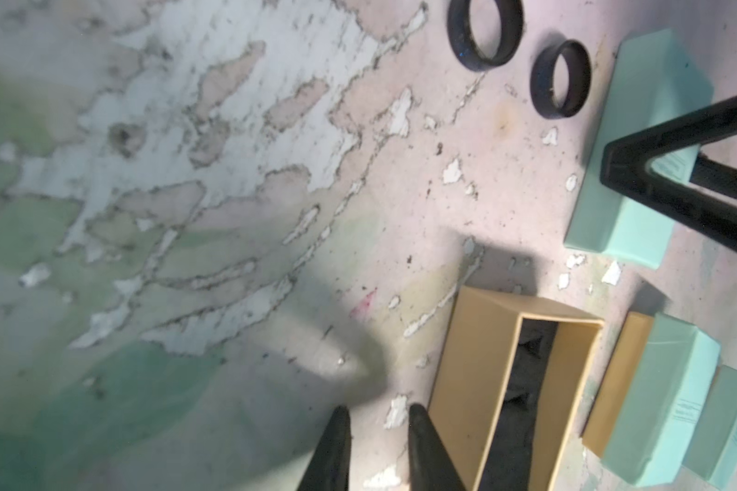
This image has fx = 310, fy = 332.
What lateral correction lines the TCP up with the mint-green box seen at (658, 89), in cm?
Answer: Right 10.1 cm.
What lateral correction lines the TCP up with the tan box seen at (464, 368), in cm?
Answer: Right 2.7 cm.
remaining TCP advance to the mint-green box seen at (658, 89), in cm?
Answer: 5.9 cm.
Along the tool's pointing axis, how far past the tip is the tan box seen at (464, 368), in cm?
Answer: 0.9 cm.
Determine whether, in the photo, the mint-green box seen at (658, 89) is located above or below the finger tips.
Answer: Above.
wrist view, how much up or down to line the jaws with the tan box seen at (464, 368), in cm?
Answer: Up 0.7 cm.
